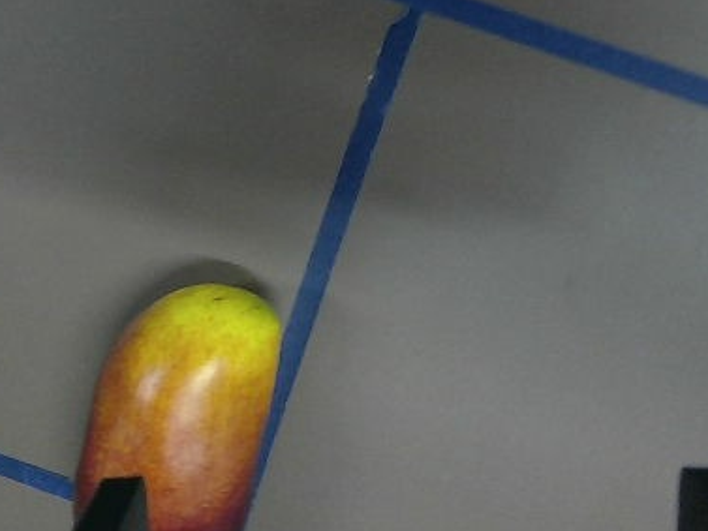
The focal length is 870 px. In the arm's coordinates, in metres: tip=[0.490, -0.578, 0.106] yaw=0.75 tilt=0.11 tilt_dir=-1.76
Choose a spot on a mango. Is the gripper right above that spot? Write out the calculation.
Mango: at (181, 400)
Going straight down, the gripper lands at: (415, 271)
Offset right in the image ~ -0.078 m
Offset up in the image ~ -0.038 m
Image right, in the arm's axes = (cos(yaw), sin(yaw)) = (cos(0.75), sin(0.75)) = (0.732, 0.682)
Image up, in the arm's axes = (-sin(yaw), cos(yaw)) = (-0.682, 0.732)
Move = offset right * image right + offset up * image up = -0.078 * (0.732, 0.682) + (-0.038) * (-0.682, 0.732) = (-0.031, -0.081) m
Goal = tip + move = (0.490, -0.578) + (-0.031, -0.081) = (0.459, -0.659) m
Length of the move = sqrt((-0.031)**2 + (-0.081)**2) = 0.087 m
Lined up (within 0.02 m)? 0.087 >= 0.02, so no
